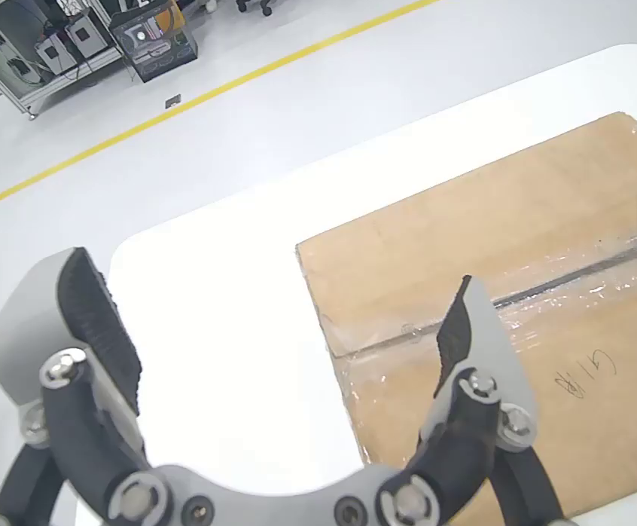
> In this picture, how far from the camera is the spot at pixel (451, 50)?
About 5.8 ft.
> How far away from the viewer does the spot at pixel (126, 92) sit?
About 8.1 ft.
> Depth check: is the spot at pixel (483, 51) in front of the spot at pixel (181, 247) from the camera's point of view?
No.
